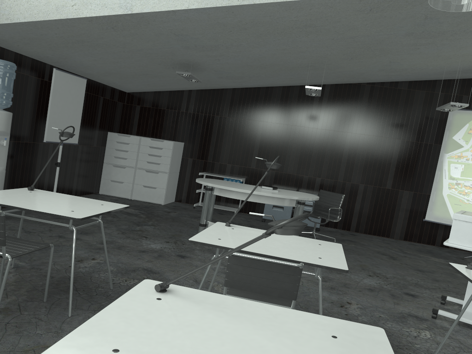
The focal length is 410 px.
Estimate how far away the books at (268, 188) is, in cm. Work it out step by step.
Opposite edges: (260, 187), (277, 189)
Physical span ≈ 23.0 cm
Span in pixels = √((277 - 260)² + (189 - 187)²) = 17 px
Depth = focal length × physical span / span in pixels = 410 × 23.0 / 17 = 554.7 cm
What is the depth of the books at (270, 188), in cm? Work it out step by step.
Opposite edges: (261, 187), (278, 188)
Physical span ≈ 21.4 cm
Span in pixels = √((278 - 261)² + (188 - 187)²) = 17 px
Depth = focal length × physical span / span in pixels = 410 × 21.4 / 17 = 516.1 cm
